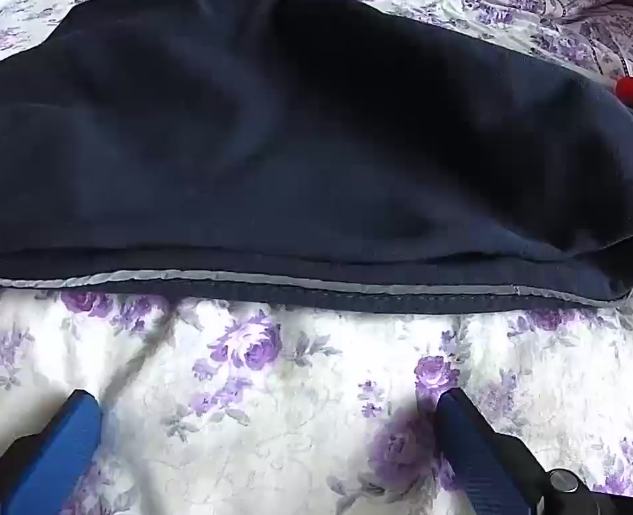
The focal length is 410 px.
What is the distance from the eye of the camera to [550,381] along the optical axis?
0.11 metres

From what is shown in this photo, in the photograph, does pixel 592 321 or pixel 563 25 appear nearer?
pixel 592 321

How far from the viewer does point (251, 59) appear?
0.19 metres

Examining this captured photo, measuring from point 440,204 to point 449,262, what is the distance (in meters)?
0.03

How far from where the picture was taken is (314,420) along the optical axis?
10.3 centimetres

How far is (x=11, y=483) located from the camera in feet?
0.18

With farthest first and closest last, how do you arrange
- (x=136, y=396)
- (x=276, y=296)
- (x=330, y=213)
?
(x=330, y=213)
(x=276, y=296)
(x=136, y=396)

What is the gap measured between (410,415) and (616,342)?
86 mm

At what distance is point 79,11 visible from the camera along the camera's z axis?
22.0 cm

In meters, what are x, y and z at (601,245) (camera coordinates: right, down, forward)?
(0.105, -0.006, 0.126)

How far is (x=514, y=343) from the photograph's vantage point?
118mm

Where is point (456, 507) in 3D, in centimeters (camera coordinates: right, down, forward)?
(3.8, 6.3, 8.7)

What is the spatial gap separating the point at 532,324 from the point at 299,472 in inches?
3.46

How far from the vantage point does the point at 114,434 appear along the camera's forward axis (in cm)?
9.1

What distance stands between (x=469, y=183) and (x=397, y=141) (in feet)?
0.11

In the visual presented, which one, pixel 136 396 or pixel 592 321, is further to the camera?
pixel 592 321

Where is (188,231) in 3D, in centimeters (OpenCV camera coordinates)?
(-3.7, -0.8, 11.6)

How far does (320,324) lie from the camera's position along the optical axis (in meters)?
0.12

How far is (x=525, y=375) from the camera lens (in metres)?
0.11

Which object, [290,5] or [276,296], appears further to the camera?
[290,5]

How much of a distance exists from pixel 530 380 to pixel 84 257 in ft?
0.46

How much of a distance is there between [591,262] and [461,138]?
0.224ft

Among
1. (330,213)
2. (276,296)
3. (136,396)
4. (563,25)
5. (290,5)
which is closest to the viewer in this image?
(136,396)
